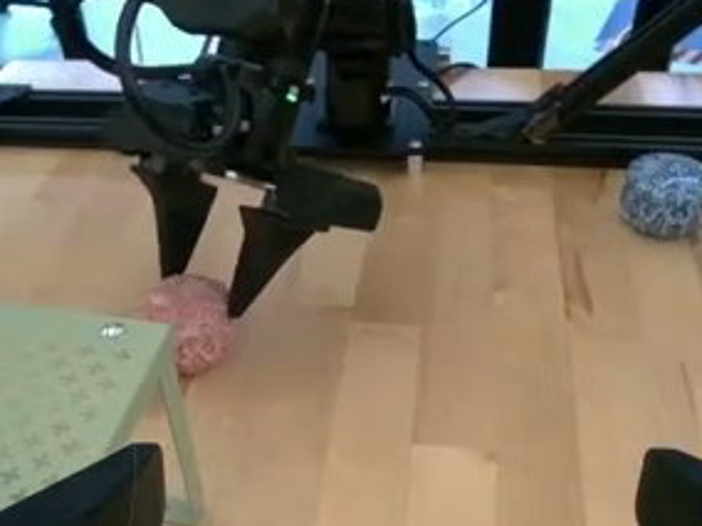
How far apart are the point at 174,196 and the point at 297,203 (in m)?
0.09

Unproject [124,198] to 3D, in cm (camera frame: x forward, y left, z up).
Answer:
(66.6, 18.8, 5.2)

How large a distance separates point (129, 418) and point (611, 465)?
0.28 metres

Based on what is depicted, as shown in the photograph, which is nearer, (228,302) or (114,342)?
(114,342)

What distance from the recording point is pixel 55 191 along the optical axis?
0.68 meters

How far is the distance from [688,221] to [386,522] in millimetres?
330

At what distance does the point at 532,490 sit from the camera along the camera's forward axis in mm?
430

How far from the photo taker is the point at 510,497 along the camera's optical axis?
427 millimetres

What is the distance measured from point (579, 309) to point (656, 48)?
0.721ft

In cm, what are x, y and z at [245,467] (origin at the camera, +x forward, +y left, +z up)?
(44.5, 6.0, -11.7)

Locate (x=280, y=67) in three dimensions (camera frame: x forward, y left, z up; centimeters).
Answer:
(45.3, 4.0, 10.7)

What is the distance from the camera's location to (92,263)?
59.9 cm

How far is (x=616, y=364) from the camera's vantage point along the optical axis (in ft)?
1.66

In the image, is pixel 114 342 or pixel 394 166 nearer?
pixel 114 342

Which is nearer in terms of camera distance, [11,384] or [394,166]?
[11,384]

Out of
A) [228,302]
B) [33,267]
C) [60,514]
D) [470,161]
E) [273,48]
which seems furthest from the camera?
[470,161]

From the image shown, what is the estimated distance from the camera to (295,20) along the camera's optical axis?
16.86 inches

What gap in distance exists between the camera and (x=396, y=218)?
63.4cm

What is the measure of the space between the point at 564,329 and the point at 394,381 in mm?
123

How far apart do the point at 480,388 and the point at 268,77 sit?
0.730ft

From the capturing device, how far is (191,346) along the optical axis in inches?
19.37

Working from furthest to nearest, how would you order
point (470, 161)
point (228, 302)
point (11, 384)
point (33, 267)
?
point (470, 161)
point (33, 267)
point (228, 302)
point (11, 384)

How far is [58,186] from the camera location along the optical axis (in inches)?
26.84
